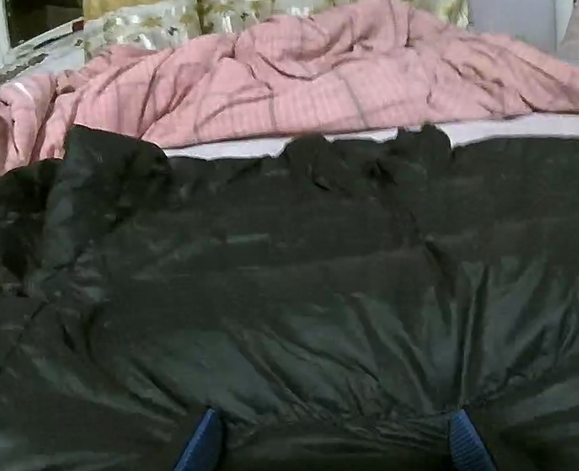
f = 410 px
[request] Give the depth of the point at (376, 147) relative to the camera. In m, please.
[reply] 0.413 m
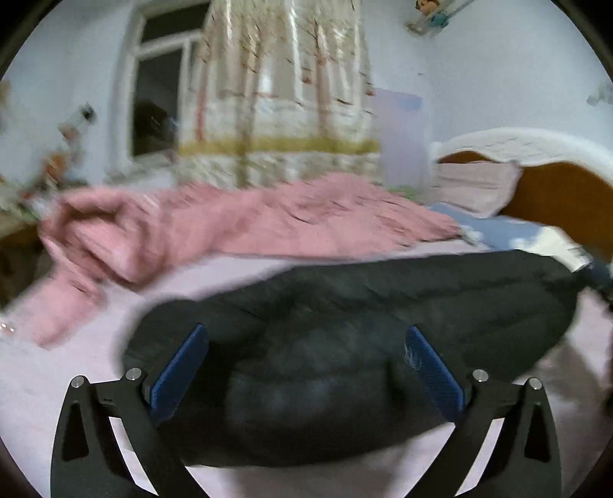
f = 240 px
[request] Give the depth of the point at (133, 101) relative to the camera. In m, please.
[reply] 1.104 m
